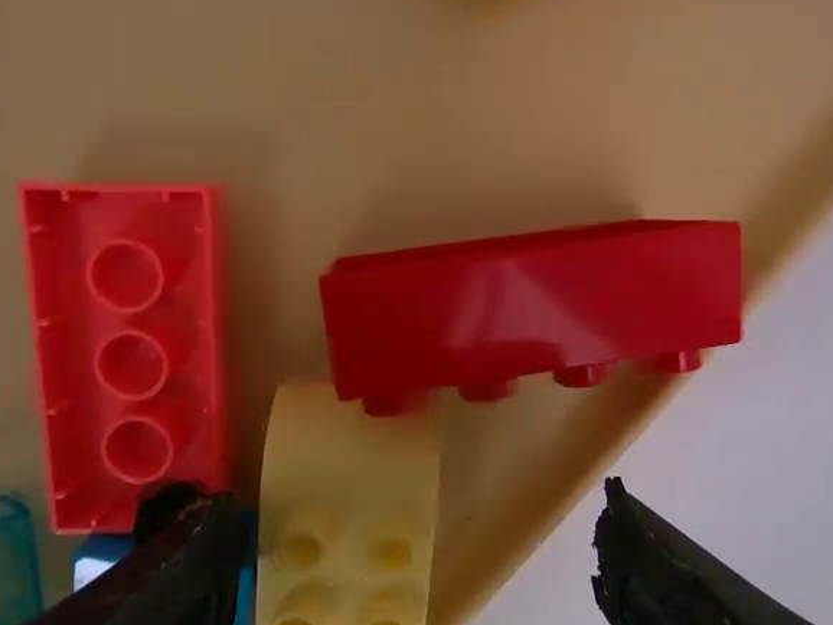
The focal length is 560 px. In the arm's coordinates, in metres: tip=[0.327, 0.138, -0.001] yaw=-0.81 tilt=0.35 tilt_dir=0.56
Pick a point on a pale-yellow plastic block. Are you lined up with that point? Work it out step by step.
Pale-yellow plastic block: pixel (349, 494)
Where the gripper would land: (415, 511)
Offset right in the image ≈ -0.012 m
Offset up in the image ≈ 0.003 m
Image right, in the arm's axes = (cos(yaw), sin(yaw)) = (cos(-0.81), sin(-0.81)) = (0.689, -0.724)
Image up, in the arm's axes = (-sin(yaw), cos(yaw)) = (0.724, 0.689)
Move = offset right × image right + offset up × image up = -0.012 × (0.689, -0.724) + 0.003 × (0.724, 0.689) = (-0.006, 0.011) m
New position = tip + move = (0.327, 0.138) + (-0.006, 0.011) = (0.321, 0.149) m
Distance to move = √((-0.006)² + 0.011²) = 0.013 m
Lined up (within 0.02 m)? 0.013 < 0.02, so yes
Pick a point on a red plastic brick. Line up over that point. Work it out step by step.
Red plastic brick: pixel (538, 303)
Where the gripper would land: (415, 511)
Offset right in the image ≈ 0.018 m
Offset up in the image ≈ 0.038 m
Image right, in the arm's axes = (cos(yaw), sin(yaw)) = (cos(-0.81), sin(-0.81)) = (0.689, -0.724)
Image up, in the arm's axes = (-sin(yaw), cos(yaw)) = (0.724, 0.689)
Move = offset right × image right + offset up × image up = 0.018 × (0.689, -0.724) + 0.038 × (0.724, 0.689) = (0.040, 0.013) m
New position = tip + move = (0.327, 0.138) + (0.040, 0.013) = (0.367, 0.151) m
Distance to move = √(0.040² + 0.013²) = 0.042 m
Lined up already (within 0.02 m)? 0.042 ≥ 0.02, so no
